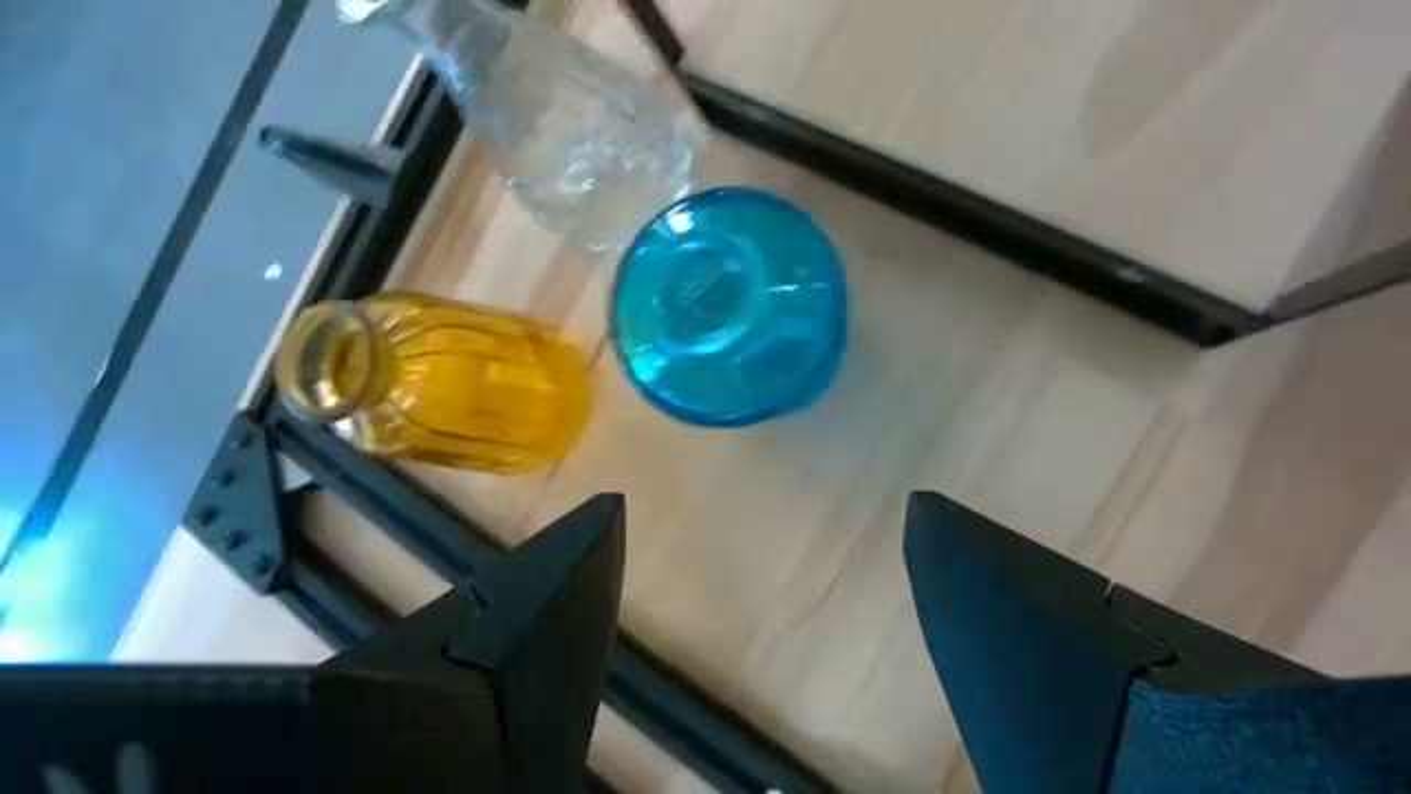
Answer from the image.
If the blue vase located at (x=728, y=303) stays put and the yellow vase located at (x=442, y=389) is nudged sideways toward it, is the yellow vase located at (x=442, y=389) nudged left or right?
right
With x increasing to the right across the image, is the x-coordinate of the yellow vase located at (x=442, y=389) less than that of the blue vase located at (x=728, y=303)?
yes
